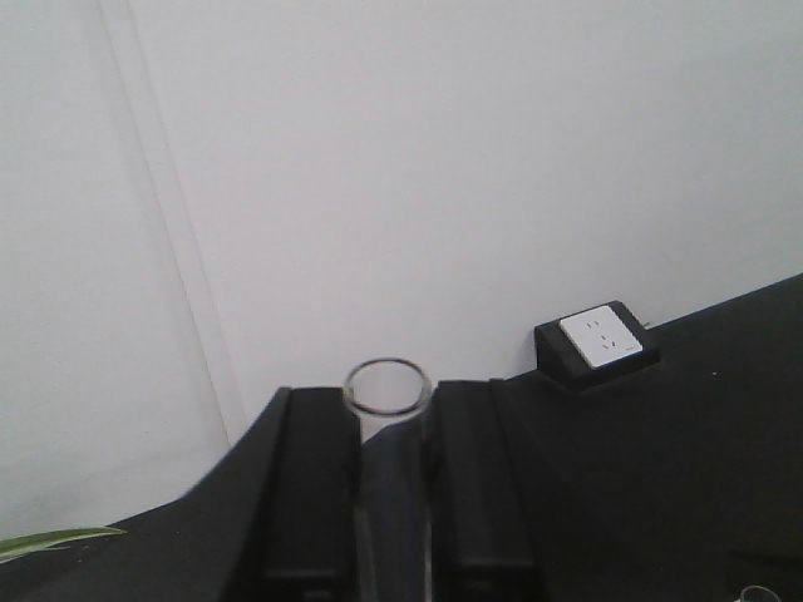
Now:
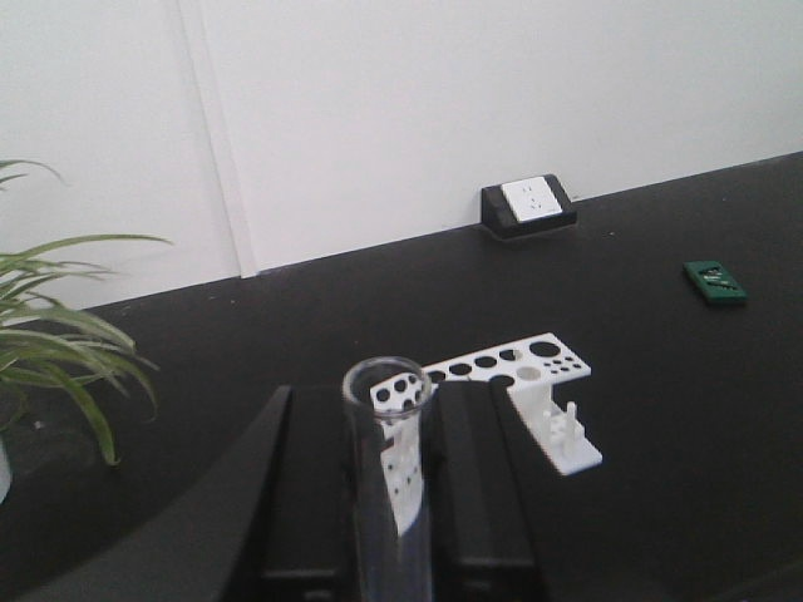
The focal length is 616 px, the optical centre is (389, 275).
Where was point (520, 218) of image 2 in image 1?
[592, 363]
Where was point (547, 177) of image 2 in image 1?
[613, 305]
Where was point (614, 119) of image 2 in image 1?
[680, 229]
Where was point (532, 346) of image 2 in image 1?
out of view
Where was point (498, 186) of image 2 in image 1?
[555, 322]
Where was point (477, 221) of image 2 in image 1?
[533, 368]
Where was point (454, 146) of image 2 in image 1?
[497, 280]
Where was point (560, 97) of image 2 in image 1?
[616, 210]
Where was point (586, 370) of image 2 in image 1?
out of view
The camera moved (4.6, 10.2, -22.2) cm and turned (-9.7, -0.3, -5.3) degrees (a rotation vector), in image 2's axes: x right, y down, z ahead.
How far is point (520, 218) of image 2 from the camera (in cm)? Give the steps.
Same point in image 1: (592, 363)
Lens distortion: small
With the camera's turn undone = (592, 363) rotated by (9.7, 0.3, 5.3) degrees = (589, 277)
Shift in x = 589 − 520 = 69 px
Pixels from centre = 589 − 389 = 200 px
Depth = (focal length × move right − pixels from centre × move ahead) / shift = (616 × 4.6 − 200 × (-22.2)) / 69 = (2833.6 − (-4440)) / 69 = 7273.6 / 69 = 105.4 cm
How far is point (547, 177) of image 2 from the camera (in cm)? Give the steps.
Same point in image 1: (613, 305)
Lens distortion: small
With the camera's turn undone = (613, 305) rotated by (9.7, 0.3, 5.3) degrees = (618, 221)
Shift in x = 618 − 547 = 71 px
Pixels from centre = 618 − 389 = 229 px
Depth = (focal length × move right − pixels from centre × move ahead) / shift = (616 × 4.6 − 229 × (-22.2)) / 71 = (2833.6 − (-5083.8)) / 71 = 7917.4 / 71 = 111.5 cm
